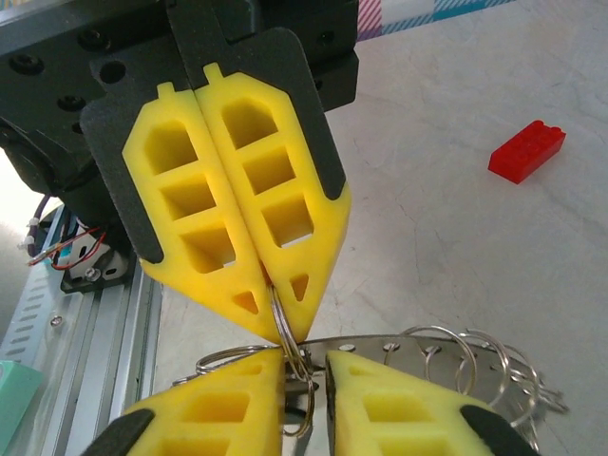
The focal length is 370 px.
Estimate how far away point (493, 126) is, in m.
0.389
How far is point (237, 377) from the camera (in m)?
0.075
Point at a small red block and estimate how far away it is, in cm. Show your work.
Pixel: (539, 142)
Opposite edges: (498, 174), (556, 127)
Size in pixels = sqrt((556 - 498)^2 + (174 - 127)^2) = 75 px
Physical size ≈ 6.7 cm
Distance from the camera = focal length * physical size / size in pixels = 370 * 6.7 / 75 = 33.1 cm
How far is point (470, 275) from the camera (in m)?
0.287
